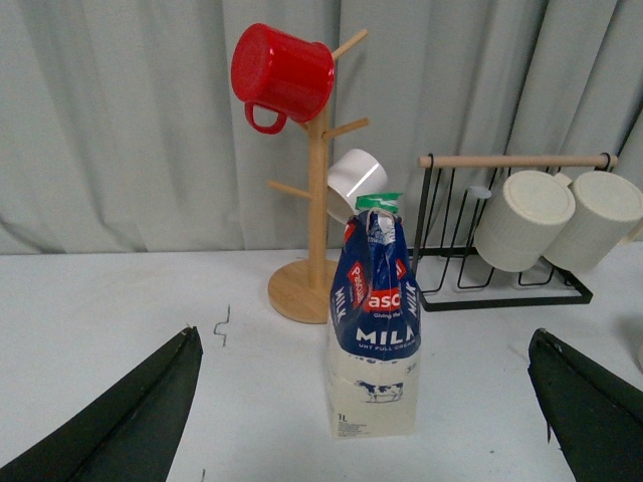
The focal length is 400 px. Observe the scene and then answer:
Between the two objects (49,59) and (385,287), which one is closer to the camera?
(385,287)

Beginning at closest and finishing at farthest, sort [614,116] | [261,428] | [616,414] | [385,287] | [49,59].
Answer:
[616,414], [385,287], [261,428], [49,59], [614,116]

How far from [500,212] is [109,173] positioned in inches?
18.71

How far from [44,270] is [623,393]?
660mm

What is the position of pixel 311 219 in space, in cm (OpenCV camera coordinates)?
(-1.2, -3.1, 45.8)

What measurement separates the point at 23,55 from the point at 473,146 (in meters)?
0.530

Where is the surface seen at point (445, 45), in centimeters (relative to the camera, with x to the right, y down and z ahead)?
(14.1, -23.0, 45.5)

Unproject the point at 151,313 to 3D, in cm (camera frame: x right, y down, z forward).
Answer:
(-20.9, 8.2, 48.7)

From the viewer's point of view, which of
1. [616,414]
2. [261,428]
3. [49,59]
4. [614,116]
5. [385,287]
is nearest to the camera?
[616,414]

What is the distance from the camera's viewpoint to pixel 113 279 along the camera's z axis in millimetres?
544

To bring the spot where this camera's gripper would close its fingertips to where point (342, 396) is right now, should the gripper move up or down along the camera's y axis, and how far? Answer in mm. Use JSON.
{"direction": "down", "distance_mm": 97}

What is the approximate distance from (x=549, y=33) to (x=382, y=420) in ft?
1.490

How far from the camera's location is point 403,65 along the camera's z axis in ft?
1.482

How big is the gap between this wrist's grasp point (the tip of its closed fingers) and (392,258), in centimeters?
16.0

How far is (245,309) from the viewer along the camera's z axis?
1.623ft

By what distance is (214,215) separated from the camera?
1.836ft

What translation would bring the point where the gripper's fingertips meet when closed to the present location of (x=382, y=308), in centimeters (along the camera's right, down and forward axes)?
(3.1, 2.0, 16.4)

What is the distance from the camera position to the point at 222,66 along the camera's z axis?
44.9cm

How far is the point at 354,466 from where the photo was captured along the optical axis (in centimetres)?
32.9

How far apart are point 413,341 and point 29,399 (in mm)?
367

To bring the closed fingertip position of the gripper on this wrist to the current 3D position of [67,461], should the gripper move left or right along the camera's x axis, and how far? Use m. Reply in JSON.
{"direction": "left", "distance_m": 0.047}

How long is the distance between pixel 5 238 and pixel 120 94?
0.305m

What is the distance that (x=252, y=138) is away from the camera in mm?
485

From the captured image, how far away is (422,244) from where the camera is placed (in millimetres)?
600

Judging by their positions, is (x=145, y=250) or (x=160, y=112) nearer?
(x=160, y=112)

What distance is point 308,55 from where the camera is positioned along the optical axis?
340mm

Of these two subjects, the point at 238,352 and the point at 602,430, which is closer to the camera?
the point at 602,430
